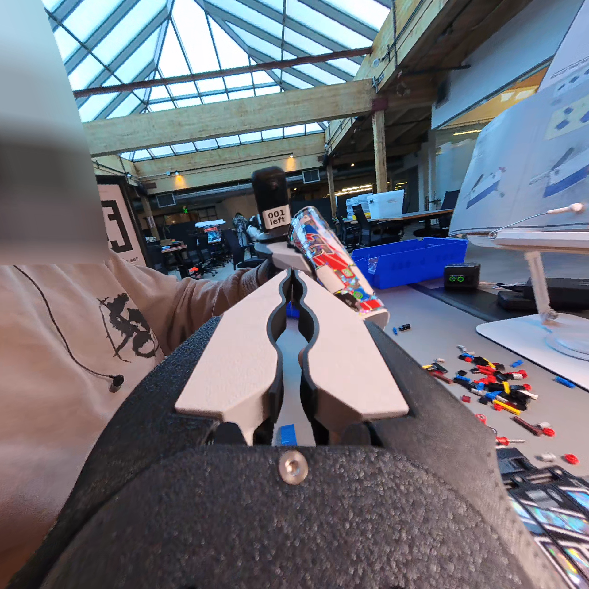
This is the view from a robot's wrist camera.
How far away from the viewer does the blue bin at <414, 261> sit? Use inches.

28.3

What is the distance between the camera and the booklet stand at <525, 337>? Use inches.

15.0

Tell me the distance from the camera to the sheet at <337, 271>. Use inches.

8.8

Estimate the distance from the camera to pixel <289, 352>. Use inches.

18.4

